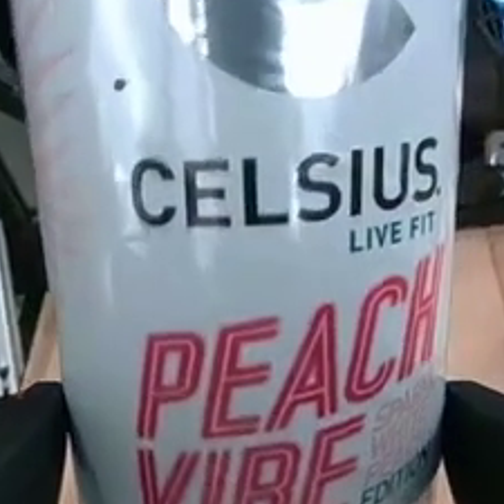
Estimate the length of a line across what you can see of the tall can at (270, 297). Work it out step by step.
Real size: about 5.1 cm
Opposite edges: (57, 297), (446, 297)
Apparent size = 446 - 57 = 389 px
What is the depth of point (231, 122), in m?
0.078
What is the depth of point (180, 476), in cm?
9.0
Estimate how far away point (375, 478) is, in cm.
9.3
